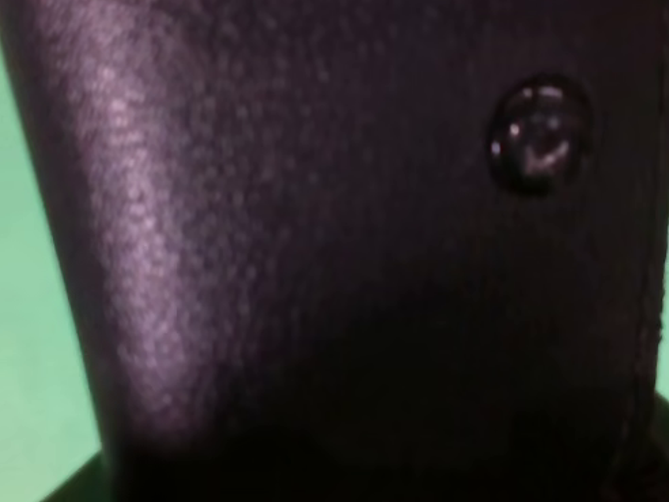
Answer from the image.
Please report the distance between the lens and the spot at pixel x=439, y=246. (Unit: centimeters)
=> The camera is 7.2 centimeters from the spot at pixel x=439, y=246.
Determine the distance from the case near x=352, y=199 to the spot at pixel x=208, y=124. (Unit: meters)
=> Somewhere around 0.014 meters.
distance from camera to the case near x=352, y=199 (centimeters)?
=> It's 7.1 centimeters away.
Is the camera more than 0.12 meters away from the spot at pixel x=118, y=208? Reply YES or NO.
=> NO
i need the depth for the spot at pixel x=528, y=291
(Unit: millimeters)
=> 74 millimeters, roughly.
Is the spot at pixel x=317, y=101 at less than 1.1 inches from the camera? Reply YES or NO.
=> NO
